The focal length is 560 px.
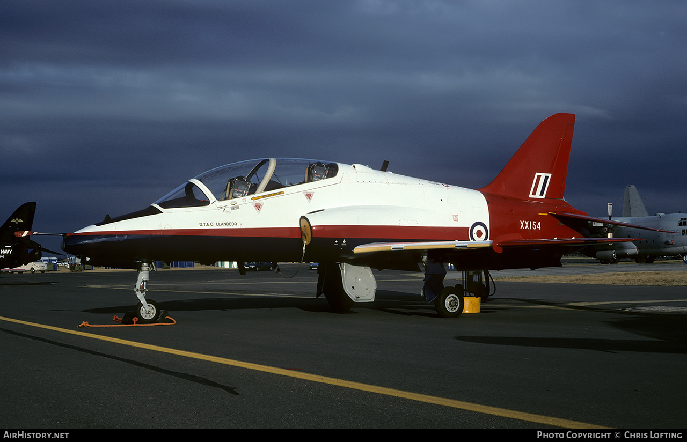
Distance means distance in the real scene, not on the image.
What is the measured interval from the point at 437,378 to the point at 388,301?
12387 mm

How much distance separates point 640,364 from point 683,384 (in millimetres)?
1172

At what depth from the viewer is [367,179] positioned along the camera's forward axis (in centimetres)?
1352

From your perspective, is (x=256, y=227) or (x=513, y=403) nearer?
(x=513, y=403)

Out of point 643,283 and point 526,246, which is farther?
point 643,283

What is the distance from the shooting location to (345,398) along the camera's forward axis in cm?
521

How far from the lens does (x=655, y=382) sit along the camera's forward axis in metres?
5.84

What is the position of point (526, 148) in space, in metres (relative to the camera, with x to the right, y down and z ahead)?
(5.46, -2.17, 16.58)

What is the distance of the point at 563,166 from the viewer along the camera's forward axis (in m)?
16.8

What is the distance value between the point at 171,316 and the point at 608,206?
4447cm

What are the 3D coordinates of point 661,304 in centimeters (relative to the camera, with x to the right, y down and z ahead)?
(867, 229, 1518)

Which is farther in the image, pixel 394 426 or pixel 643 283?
pixel 643 283

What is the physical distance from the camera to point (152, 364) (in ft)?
22.7

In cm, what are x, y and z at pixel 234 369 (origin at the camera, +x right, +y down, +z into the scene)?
(-130, 176, 661)

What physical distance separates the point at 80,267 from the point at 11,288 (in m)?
45.3

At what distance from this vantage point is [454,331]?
10.2 meters

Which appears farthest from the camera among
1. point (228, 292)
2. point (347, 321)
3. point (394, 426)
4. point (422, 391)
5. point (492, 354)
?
point (228, 292)

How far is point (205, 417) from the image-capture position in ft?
15.0

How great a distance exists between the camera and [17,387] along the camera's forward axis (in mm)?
5746

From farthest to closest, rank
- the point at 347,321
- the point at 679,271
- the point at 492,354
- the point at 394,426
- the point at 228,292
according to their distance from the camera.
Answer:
the point at 679,271 → the point at 228,292 → the point at 347,321 → the point at 492,354 → the point at 394,426

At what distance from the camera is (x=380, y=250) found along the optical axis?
481 inches

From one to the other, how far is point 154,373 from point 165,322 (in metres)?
5.35

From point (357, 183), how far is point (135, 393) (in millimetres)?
8672
